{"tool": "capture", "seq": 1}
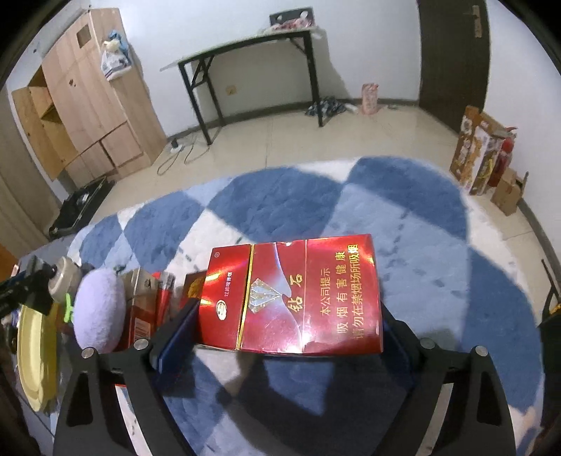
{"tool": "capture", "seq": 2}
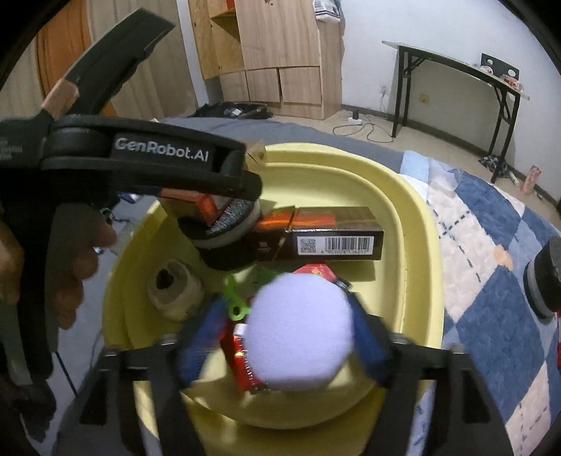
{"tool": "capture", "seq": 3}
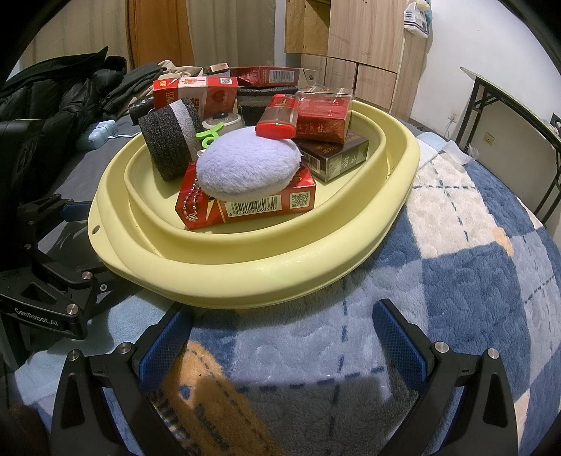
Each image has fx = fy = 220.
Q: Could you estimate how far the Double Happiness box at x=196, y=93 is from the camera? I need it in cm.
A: 16.3 cm
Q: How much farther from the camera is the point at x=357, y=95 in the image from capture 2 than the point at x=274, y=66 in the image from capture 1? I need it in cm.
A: 21.6 cm
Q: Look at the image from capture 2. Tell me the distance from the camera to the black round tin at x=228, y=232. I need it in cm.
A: 13.7 cm
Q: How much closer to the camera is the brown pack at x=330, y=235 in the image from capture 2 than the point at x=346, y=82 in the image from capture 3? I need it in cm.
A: 127.7 cm
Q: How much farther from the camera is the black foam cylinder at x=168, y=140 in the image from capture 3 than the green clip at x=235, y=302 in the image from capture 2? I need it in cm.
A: 2.1 cm
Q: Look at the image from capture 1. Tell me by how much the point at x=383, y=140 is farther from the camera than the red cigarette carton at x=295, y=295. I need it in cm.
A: 106.1 cm
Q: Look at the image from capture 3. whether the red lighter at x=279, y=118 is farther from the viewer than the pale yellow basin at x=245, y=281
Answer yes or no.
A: yes
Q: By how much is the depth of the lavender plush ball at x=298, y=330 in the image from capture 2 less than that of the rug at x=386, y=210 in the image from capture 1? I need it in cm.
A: 9.9 cm
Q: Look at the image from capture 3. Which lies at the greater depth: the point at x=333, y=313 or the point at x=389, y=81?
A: the point at x=389, y=81
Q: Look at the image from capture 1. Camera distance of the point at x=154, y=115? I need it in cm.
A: 146.6 cm
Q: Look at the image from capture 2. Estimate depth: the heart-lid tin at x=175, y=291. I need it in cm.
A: 13.4 cm
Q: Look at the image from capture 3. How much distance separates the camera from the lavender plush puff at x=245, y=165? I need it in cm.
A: 9.5 cm
